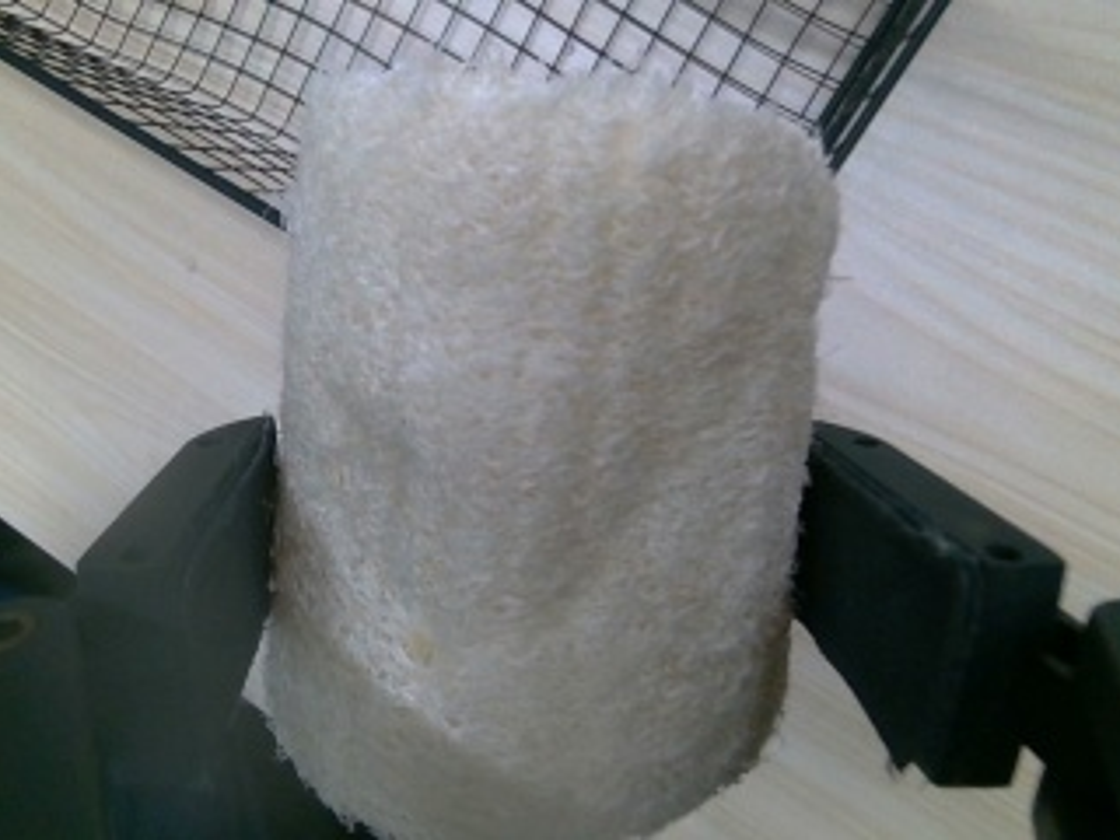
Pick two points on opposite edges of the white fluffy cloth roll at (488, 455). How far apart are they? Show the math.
True size ≈ 5.3 cm
Edges: (282, 444), (802, 474)
Apparent size = √((802 − 282)² + (474 − 444)²) = 521 px
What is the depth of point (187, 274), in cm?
30.0
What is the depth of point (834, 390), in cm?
23.8
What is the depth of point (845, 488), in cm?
8.2
